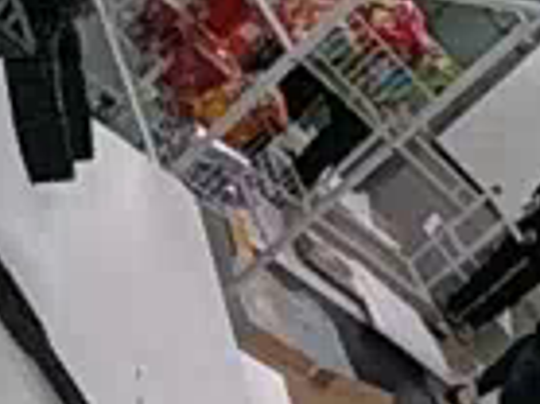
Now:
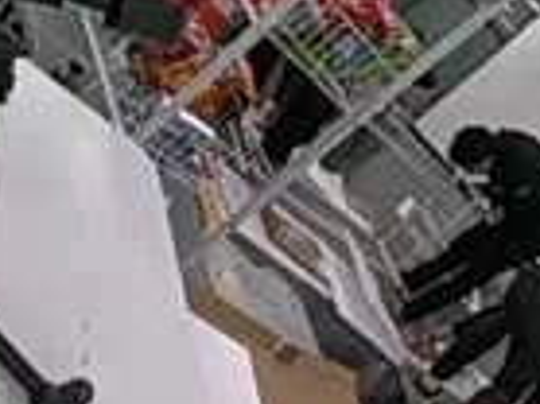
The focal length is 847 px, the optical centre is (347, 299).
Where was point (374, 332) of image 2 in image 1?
[410, 353]
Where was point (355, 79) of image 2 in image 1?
[391, 103]
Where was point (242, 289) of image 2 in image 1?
[276, 315]
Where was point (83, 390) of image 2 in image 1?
out of view
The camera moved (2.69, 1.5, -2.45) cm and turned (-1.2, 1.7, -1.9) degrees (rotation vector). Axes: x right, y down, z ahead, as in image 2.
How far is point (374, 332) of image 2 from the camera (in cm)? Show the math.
In image 1: (410, 353)
Lens distortion: small
With the camera's turn undone = (410, 353) rotated by (1.2, -1.7, 1.9) degrees = (383, 337)
Shift in x = 383 - 374 = 9 px, too small to triangulate
Depth ≈ 383.6 cm
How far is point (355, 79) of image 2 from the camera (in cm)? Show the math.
In image 1: (391, 103)
Lens distortion: small
With the camera's turn undone = (391, 103) rotated by (1.2, -1.7, 1.9) degrees = (373, 86)
Shift in x = 373 - 355 = 18 px
Pixels from centre = 373 - 347 = 26 px
Depth = (focal length · move right - pixels from centre · move ahead) / shift = (847 · 2.69 - 26 · (-2.45)) / 18 = (2278.43 - (-63.7)) / 18 = 2342.13 / 18 = 130.1 cm
